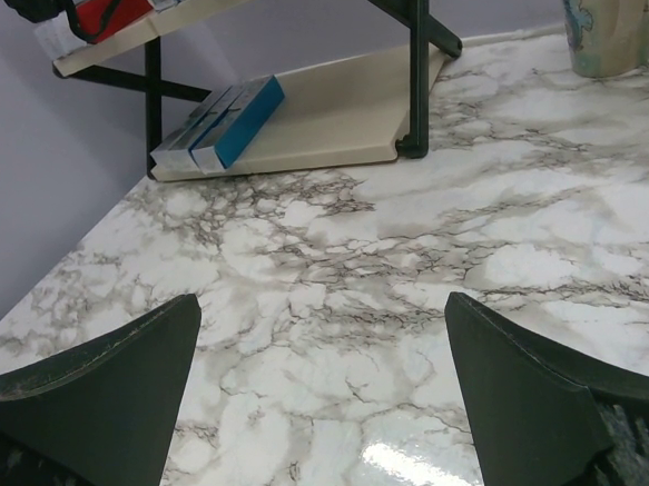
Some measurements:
depth diff pixel (x=450, y=244) - pixel (x=538, y=424) (centimetres): 30.7
pixel (x=171, y=353)/pixel (x=192, y=127) farther from lens: pixel (x=192, y=127)
farther from camera (pixel (x=169, y=250) vs pixel (x=18, y=53)): pixel (x=18, y=53)
distance pixel (x=18, y=53) to pixel (x=169, y=250) (centimetres): 41.9
pixel (x=307, y=407) camera range (centimetres): 34.0
